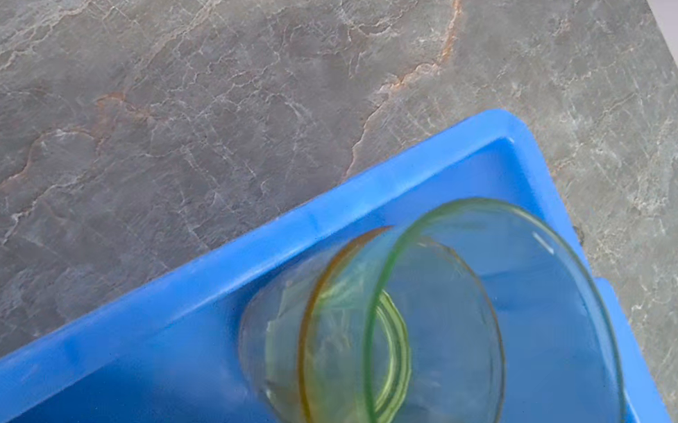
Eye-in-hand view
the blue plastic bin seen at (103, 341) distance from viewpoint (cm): 11.1
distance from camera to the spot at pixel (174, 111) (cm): 22.8
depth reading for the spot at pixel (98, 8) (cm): 21.6
